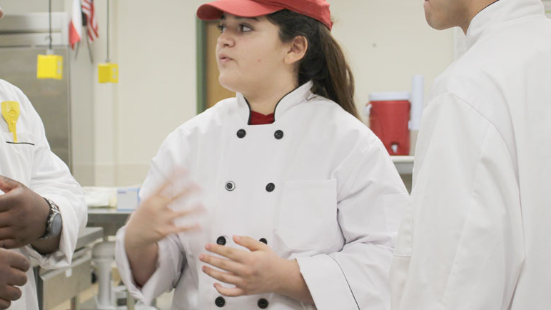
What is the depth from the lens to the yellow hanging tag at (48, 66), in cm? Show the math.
Edge pixels: (36, 66), (63, 66)
Real size across the line of sight ≈ 17.7 cm
Apparent size = 63 − 36 = 27 px
Focal length ≈ 750 px
Distance = focal length × real size / apparent size = 750 × 17.7 / 27 = 491.7 cm
